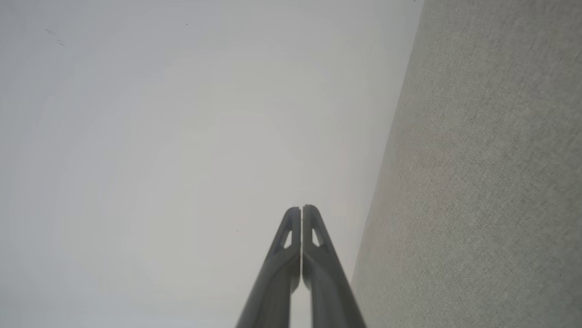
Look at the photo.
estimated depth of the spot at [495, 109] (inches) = 6.7
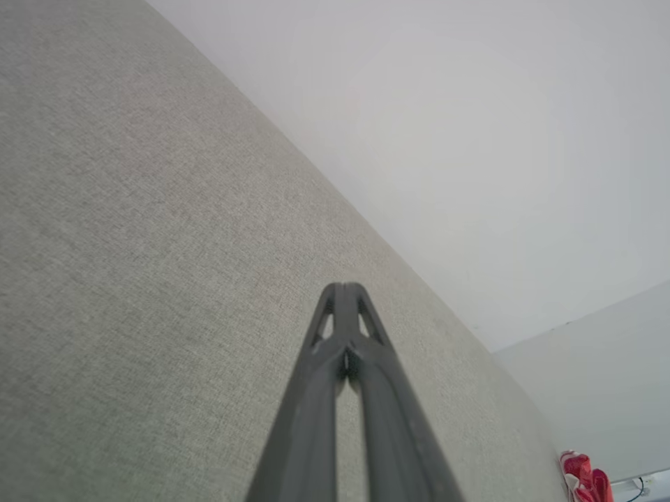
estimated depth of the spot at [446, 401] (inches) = 12.3
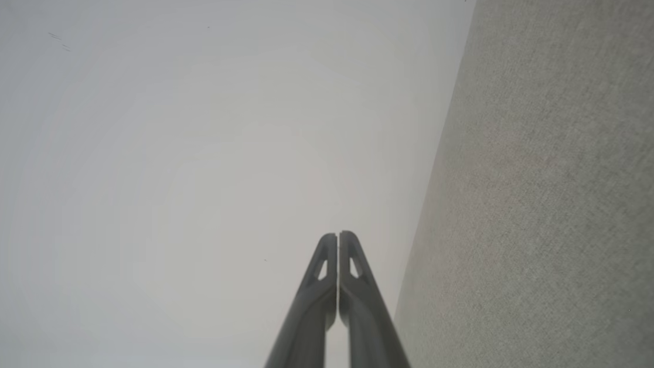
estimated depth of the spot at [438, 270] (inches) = 14.0
